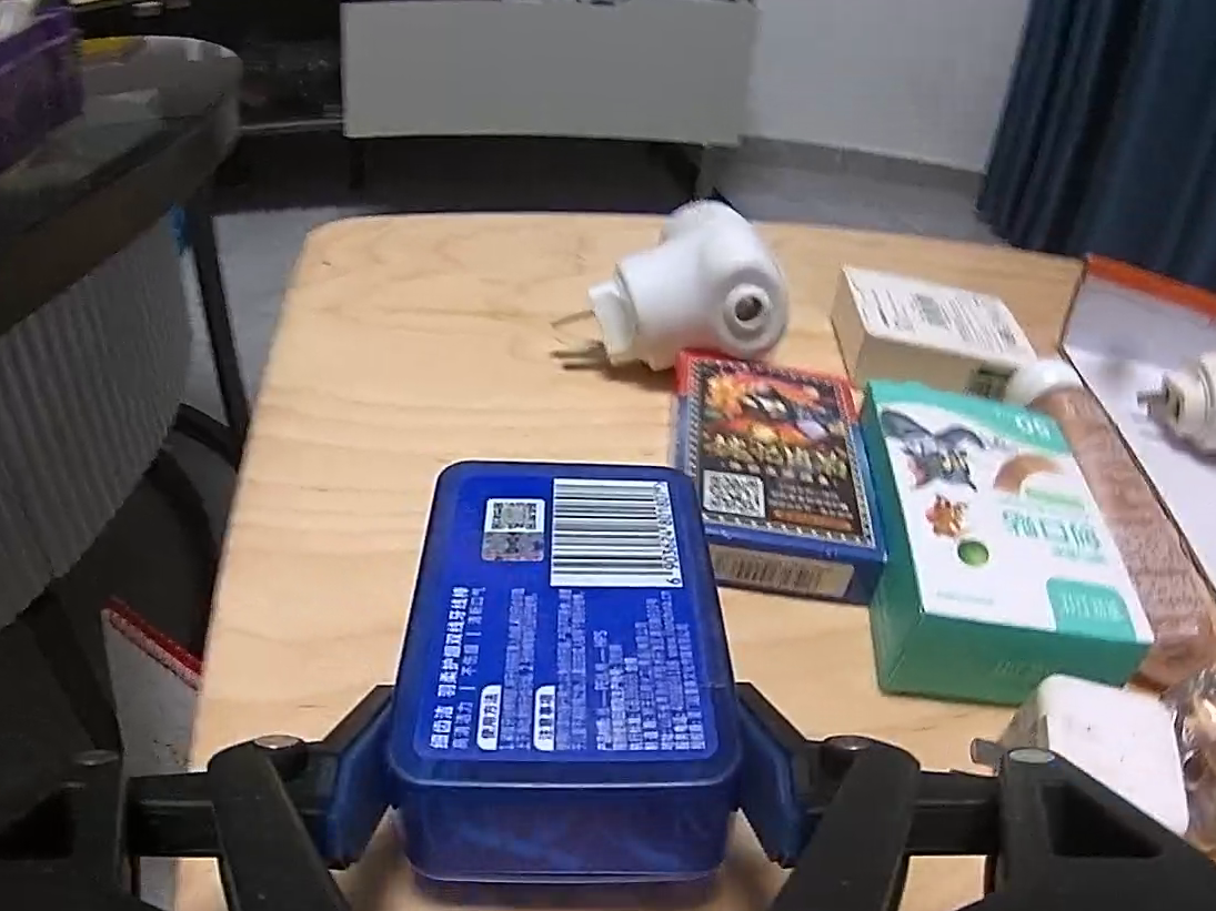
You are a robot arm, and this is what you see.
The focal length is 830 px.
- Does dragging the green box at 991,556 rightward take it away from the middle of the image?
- Yes
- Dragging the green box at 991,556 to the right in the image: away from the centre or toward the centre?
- Away from the centre
